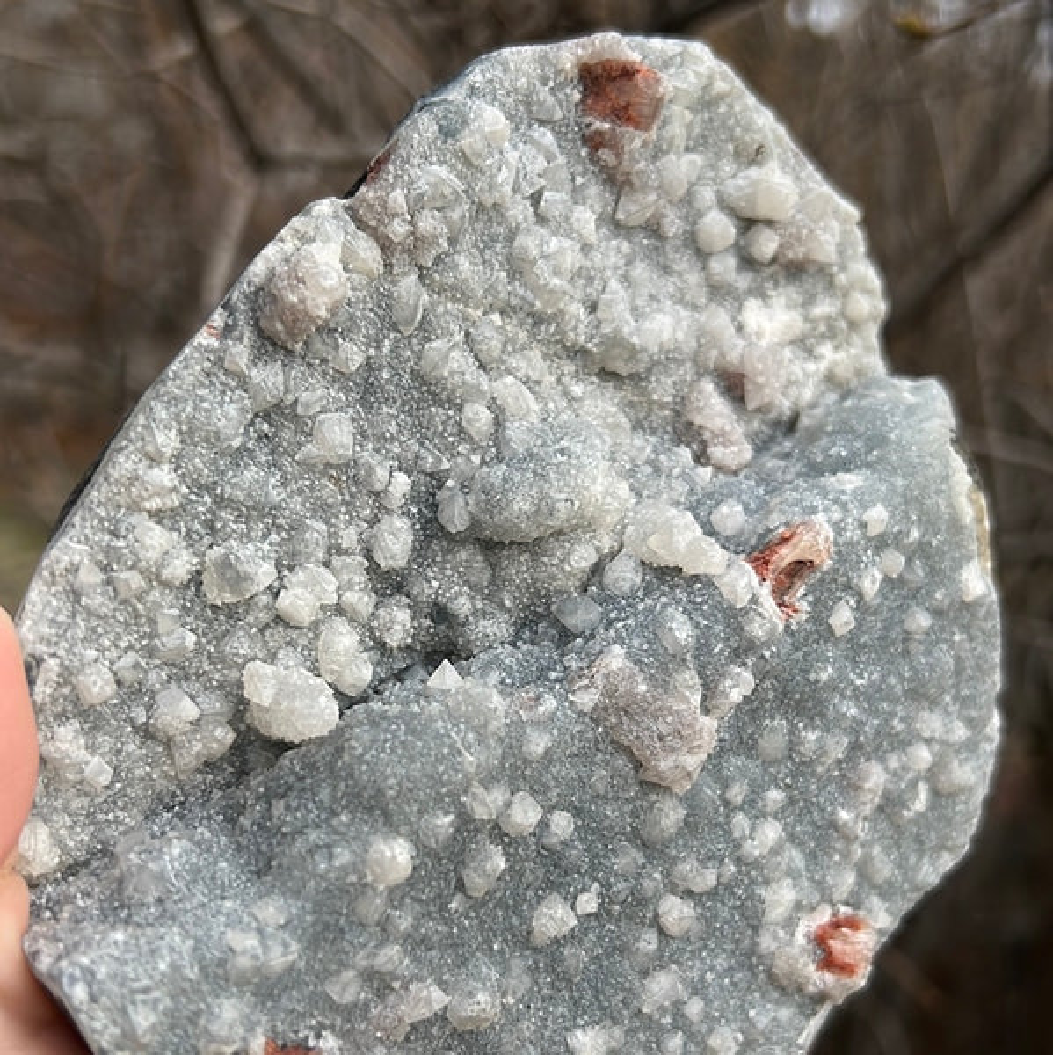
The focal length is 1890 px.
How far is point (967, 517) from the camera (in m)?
0.207
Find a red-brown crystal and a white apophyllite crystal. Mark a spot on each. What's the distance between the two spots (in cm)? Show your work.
Red-brown crystal: pixel (791, 561), depth ≈ 19.6 cm
White apophyllite crystal: pixel (289, 702), depth ≈ 18.3 cm
Gap across the image ≈ 5.2 cm
Depth gap = 19.6 - 18.3 = 1.3 cm
Total distance = √(gap across the image² + depth gap²) = √(5.2² + 1.3²) = 5.4 cm
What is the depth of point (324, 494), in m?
0.186
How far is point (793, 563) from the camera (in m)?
0.196
